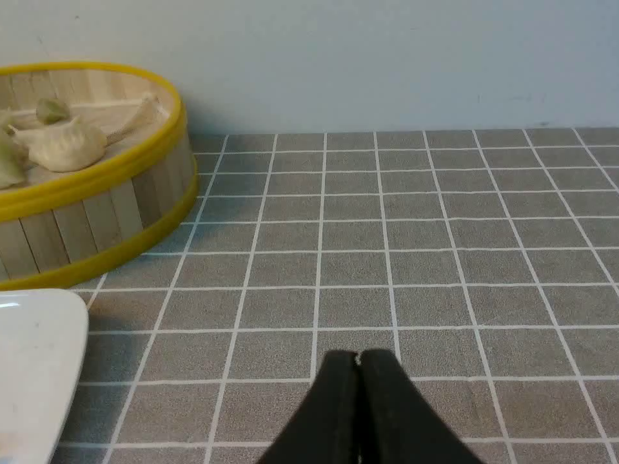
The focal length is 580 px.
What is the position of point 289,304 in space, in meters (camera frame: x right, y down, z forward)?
(-0.013, 0.046, 0.369)

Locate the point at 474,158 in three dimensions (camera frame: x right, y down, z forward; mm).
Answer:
(149, -67, 521)

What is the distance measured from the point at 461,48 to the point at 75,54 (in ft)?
1.15

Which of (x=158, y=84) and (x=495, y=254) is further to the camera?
(x=158, y=84)

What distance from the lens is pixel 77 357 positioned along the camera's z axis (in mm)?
309

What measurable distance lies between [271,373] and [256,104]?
1.049 ft

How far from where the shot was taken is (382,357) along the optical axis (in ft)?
0.36

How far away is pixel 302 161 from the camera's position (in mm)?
531

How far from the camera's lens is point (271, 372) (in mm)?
322

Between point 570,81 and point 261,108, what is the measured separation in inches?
11.53

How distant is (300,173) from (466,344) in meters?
0.24

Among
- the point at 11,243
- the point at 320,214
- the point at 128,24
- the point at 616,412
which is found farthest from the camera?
the point at 128,24

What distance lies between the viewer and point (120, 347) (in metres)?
0.35

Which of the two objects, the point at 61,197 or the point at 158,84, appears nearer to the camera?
the point at 61,197

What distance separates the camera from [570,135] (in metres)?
0.55

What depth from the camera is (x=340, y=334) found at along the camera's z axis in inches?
13.54

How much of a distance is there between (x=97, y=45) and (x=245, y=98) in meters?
0.14

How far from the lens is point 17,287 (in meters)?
0.38

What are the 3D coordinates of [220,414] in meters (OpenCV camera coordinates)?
(-0.046, 0.094, 0.301)

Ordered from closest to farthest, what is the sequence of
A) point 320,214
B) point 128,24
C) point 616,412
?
point 616,412 < point 320,214 < point 128,24

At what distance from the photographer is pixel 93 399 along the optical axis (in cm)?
31.5

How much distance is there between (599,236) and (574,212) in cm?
3.3

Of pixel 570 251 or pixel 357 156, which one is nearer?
pixel 570 251
